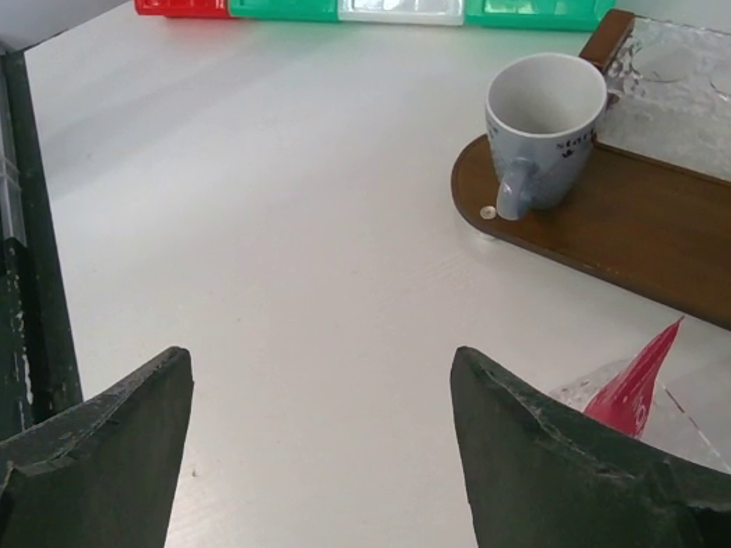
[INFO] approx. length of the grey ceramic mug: 9.7 centimeters
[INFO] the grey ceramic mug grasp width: 5.8 centimeters
